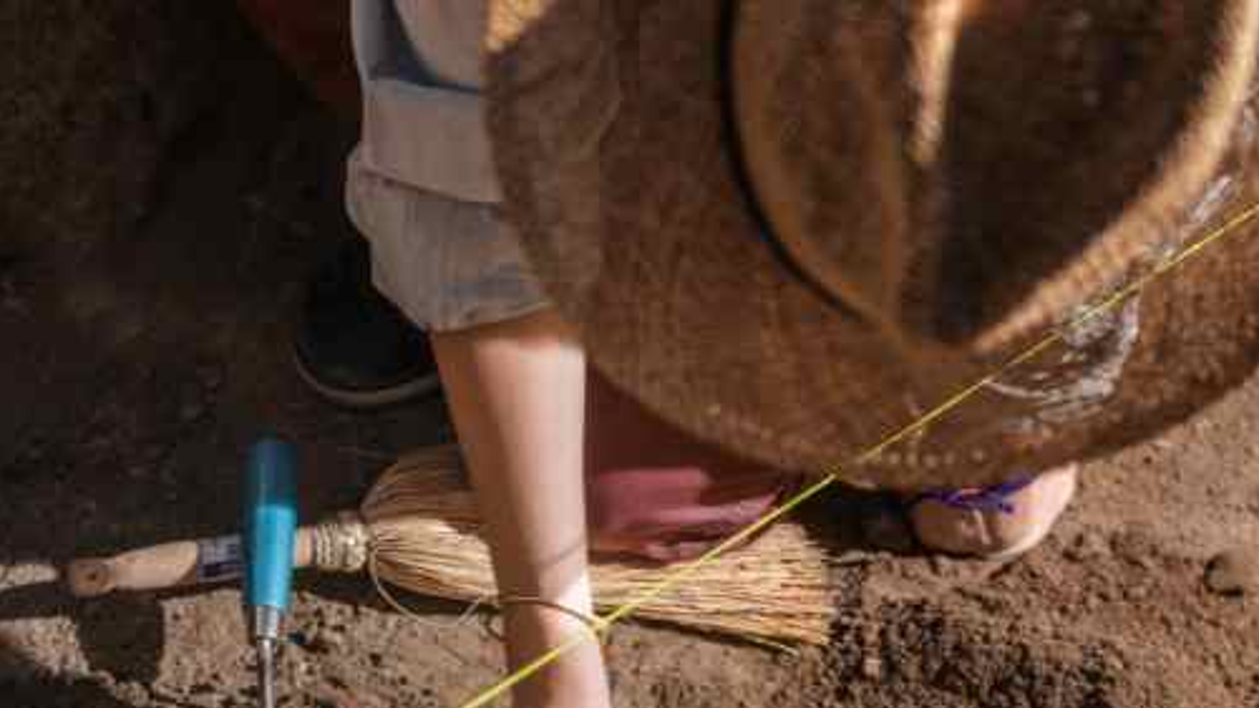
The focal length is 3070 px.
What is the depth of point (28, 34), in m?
1.555
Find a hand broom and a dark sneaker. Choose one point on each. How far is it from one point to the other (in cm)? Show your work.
Hand broom: at (459, 560), depth ≈ 156.2 cm
Dark sneaker: at (358, 338), depth ≈ 162.9 cm
Difference across the image ≈ 13.3 cm
Depth difference = 162.9 - 156.2 = 6.7 cm
Straight-line distance = sqrt(difference across the image^2 + depth difference^2) = sqrt(13.3^2 + 6.7^2) = 14.9 cm
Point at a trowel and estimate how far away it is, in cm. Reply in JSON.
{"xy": [273, 595], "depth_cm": 149.5}
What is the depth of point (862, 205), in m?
1.084
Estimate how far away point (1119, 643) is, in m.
1.499
